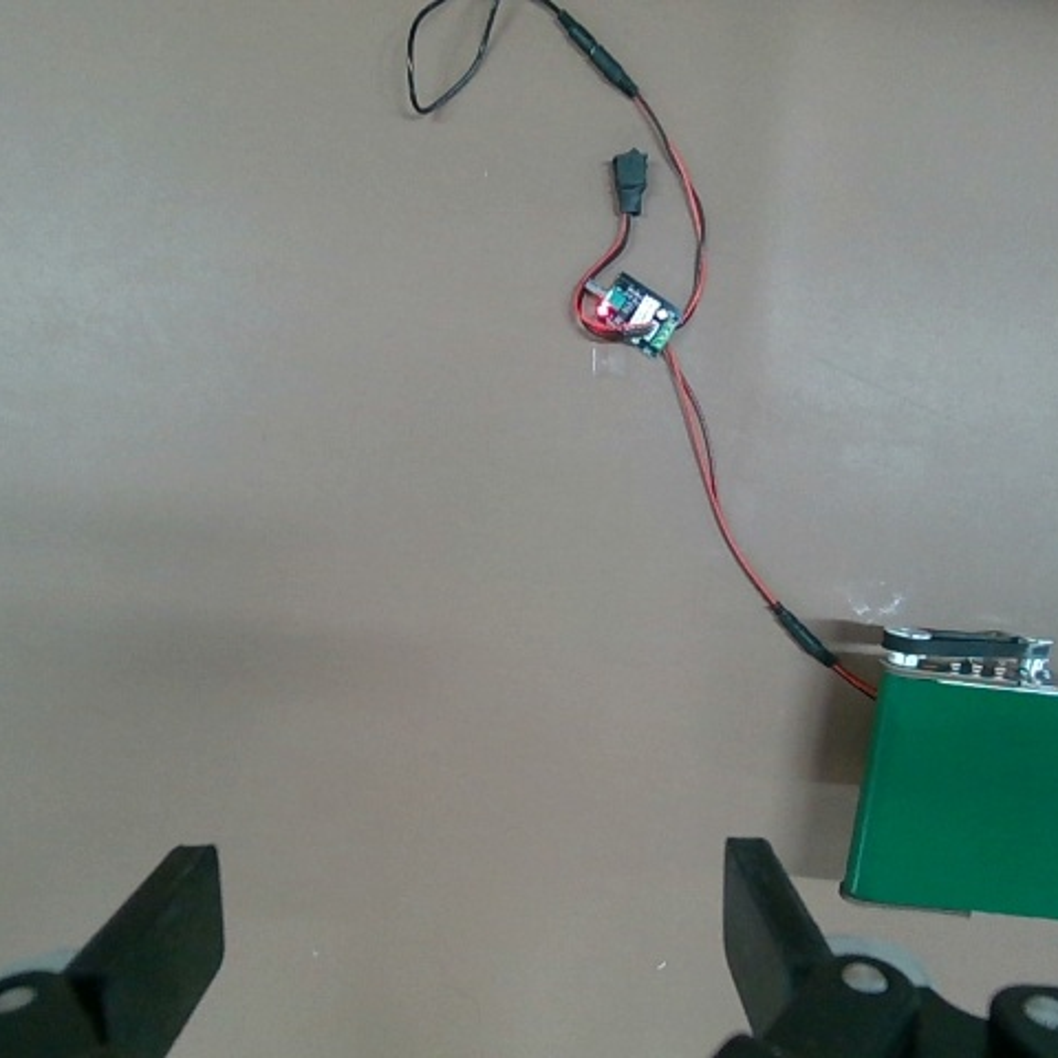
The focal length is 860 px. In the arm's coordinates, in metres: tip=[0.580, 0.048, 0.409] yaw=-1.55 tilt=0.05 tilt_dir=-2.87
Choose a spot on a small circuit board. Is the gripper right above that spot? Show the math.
Small circuit board: pixel (638, 316)
Where the gripper would land: (508, 545)
Offset right in the image ≈ 0.086 m
Offset up in the image ≈ 0.149 m
Image right, in the arm's axes = (cos(yaw), sin(yaw)) = (cos(-1.55), sin(-1.55)) = (0.021, -1.000)
Image up, in the arm's axes = (-sin(yaw), cos(yaw)) = (1.000, 0.021)
Move = offset right · image right + offset up · image up = 0.086 · (0.021, -1.000) + 0.149 · (1.000, 0.021) = (0.151, -0.083) m
Target = tip + move = (0.580, 0.048) + (0.151, -0.083) = (0.731, -0.035) m
Distance to move = √(0.151² + (-0.083)²) = 0.172 m
Lined up (within 0.02 m)? 0.172 ≥ 0.02, so no
